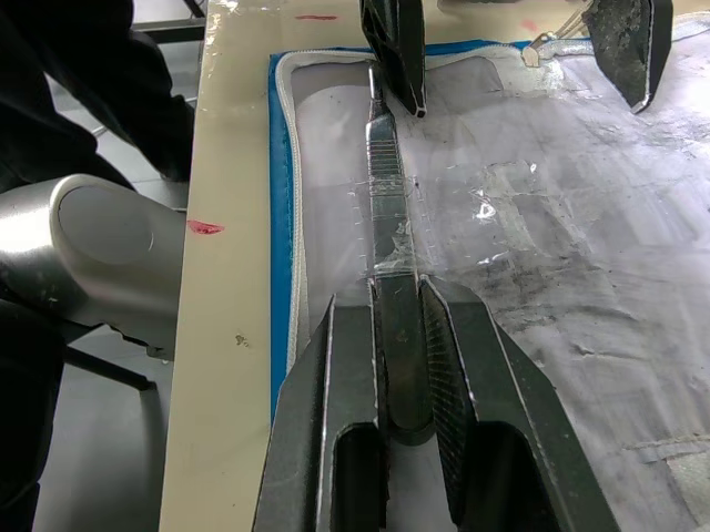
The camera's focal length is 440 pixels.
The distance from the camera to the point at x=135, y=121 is 34.9in.
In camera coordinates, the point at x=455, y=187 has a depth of 4.8in.
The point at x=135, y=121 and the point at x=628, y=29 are 37.1in apart.
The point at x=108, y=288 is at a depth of 9.8in.
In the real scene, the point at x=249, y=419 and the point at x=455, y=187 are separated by 3.2in, point to point.
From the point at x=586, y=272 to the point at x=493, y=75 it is 3.1in.
